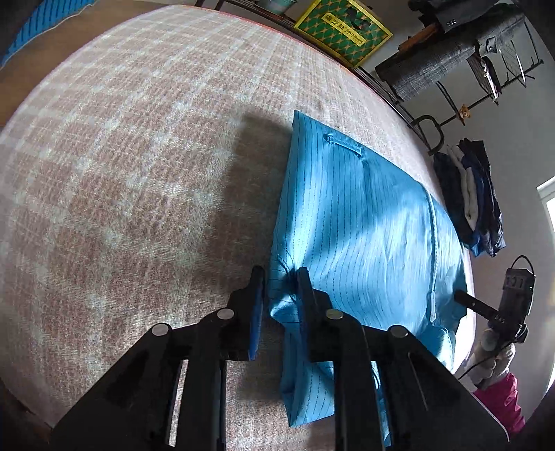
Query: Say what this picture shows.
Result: A black gripper reaches for a blue striped garment lying on a plaid-covered surface, while a second, hand-held gripper is at its right side and more clothes are in the background.
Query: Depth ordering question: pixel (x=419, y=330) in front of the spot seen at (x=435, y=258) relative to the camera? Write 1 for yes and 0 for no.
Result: 1
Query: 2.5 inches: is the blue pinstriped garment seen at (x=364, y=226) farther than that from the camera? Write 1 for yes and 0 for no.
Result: 1
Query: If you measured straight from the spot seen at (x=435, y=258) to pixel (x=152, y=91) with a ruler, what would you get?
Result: 12.9 inches.
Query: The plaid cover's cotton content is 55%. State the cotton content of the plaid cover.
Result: 55%
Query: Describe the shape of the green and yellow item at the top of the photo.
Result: box-shaped, with flat sides
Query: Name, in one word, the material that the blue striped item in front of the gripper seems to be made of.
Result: fabric
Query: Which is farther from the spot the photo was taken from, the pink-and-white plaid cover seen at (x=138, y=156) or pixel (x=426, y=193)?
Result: Pixel (x=426, y=193).
